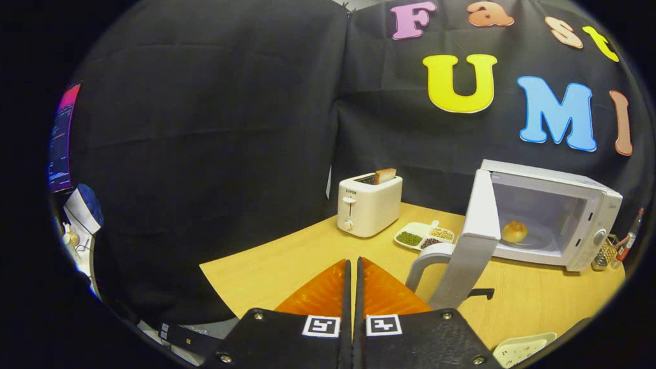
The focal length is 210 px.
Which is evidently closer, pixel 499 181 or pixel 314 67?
pixel 499 181

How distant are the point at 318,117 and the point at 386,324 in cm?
91.4

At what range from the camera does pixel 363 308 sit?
84mm

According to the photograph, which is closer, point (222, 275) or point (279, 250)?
point (222, 275)

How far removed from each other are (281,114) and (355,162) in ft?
1.40

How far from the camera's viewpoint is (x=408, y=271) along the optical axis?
386 millimetres

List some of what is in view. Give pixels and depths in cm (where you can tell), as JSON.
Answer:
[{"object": "microwave", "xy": [571, 211]}, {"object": "food", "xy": [515, 231], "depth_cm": 33.6}, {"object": "cream-white toaster", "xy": [369, 203], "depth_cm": 49.7}, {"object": "bench", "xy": [298, 259], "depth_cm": 45.3}, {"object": "white divided tray", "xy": [425, 236], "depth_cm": 51.8}]

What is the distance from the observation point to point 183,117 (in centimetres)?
49.6

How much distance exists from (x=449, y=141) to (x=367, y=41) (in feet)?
2.44

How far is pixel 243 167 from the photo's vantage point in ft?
2.31

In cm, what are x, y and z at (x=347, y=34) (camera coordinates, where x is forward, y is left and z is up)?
(84.8, -6.9, 93.2)

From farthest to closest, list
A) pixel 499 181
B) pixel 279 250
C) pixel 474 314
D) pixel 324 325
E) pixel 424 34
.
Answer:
pixel 424 34 → pixel 279 250 → pixel 499 181 → pixel 474 314 → pixel 324 325

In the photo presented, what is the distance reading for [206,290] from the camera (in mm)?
634

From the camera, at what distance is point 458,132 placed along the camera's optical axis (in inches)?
26.07

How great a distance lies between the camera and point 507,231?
0.35 meters

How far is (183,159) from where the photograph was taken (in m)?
0.54

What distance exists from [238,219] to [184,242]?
9.42 inches

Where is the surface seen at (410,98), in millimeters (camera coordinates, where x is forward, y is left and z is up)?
(765, -337, 421)
